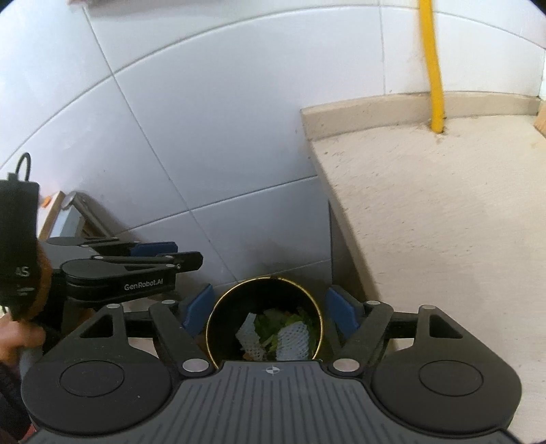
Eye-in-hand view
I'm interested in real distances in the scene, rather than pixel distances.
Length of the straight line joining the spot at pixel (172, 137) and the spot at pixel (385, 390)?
34.2 cm.
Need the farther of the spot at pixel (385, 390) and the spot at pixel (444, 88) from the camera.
The spot at pixel (444, 88).
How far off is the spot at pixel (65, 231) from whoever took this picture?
27.7 cm.
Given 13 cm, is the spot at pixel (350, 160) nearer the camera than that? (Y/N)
N.
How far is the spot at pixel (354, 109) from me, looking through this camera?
28.8 cm.
